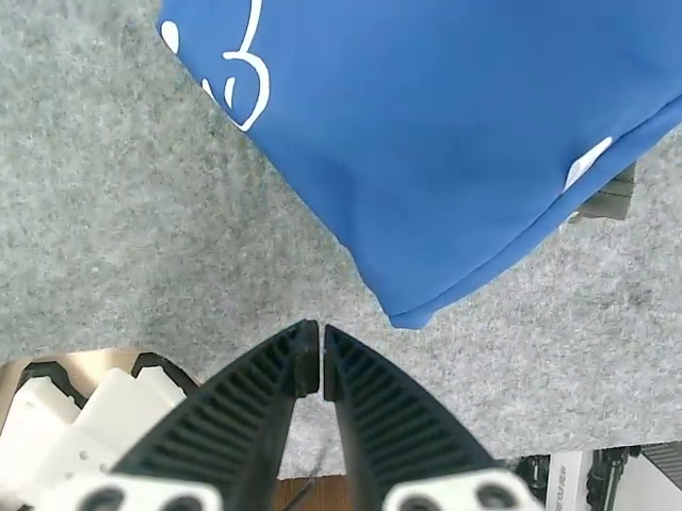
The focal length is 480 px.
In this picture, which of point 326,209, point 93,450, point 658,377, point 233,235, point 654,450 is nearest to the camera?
point 326,209

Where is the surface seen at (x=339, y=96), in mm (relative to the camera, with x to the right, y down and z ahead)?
(-4, -52, 157)

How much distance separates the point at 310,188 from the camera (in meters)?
0.173

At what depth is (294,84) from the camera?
161 millimetres

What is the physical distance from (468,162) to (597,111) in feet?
0.136

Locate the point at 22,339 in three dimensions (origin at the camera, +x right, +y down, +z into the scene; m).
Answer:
(-0.161, 0.041, 0.236)

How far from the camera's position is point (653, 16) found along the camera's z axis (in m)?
0.147

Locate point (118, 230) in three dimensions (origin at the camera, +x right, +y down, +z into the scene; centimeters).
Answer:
(-10.9, -1.2, 22.5)

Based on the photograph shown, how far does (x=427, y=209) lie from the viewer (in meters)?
0.160

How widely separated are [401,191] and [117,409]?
157mm

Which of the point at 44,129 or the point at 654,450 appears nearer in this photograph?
the point at 44,129

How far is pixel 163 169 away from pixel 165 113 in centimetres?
2.5

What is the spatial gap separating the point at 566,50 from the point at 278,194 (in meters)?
0.132

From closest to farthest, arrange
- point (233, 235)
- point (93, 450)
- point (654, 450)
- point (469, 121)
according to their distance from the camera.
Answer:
point (469, 121), point (93, 450), point (233, 235), point (654, 450)

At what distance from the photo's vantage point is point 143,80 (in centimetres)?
20.5

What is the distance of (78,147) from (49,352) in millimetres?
104

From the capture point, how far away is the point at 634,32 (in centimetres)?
14.7

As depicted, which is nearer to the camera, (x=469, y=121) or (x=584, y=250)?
(x=469, y=121)

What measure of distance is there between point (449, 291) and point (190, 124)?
13.5 centimetres

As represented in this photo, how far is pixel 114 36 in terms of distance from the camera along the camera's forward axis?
0.199 meters

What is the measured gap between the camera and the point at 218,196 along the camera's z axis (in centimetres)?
22.4

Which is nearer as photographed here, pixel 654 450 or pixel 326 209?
pixel 326 209

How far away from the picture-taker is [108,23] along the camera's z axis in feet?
0.647
